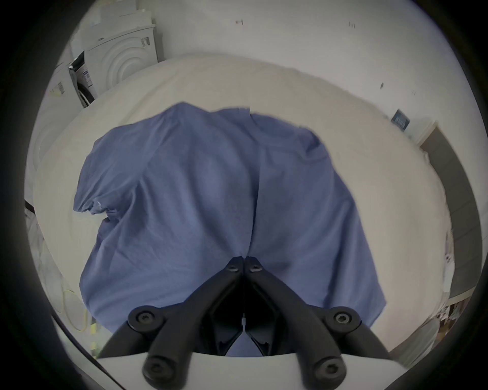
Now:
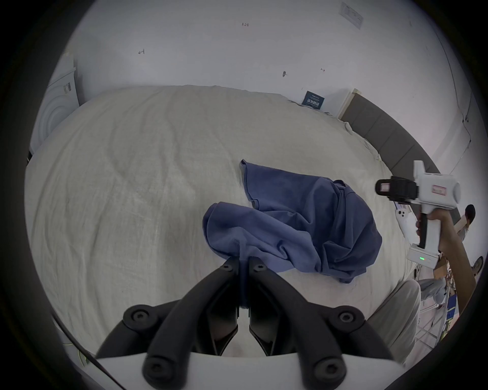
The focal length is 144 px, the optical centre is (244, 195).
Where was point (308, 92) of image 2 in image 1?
[398, 110]
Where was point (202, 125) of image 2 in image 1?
[343, 120]
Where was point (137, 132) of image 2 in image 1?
[278, 100]
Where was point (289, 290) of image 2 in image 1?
on the gripper
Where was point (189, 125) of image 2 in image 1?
[332, 114]
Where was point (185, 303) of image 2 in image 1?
on the gripper
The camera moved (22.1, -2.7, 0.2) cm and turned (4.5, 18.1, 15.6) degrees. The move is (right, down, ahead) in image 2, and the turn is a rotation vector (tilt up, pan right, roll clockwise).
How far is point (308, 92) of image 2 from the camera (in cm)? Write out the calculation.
In image 1: (398, 110)
Lens distortion: too large to triangulate
Depth ≈ 83.9 cm
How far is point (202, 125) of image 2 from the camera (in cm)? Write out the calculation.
In image 1: (343, 120)
Lens distortion: too large to triangulate
Depth ≈ 36.9 cm
